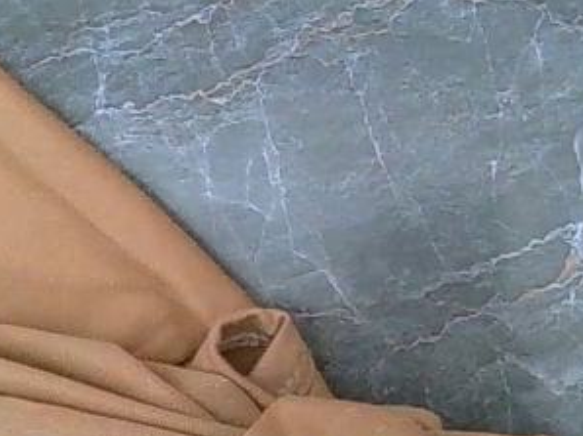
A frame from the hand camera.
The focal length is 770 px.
| lens-to-point at (208, 0) distance | 18 cm |
| lens-to-point at (34, 192) distance | 19 cm |
| lens-to-point at (427, 302) distance | 17 cm |
| lens-to-point at (34, 88) distance | 19 cm |
| lens-to-point at (312, 390) distance | 17 cm |
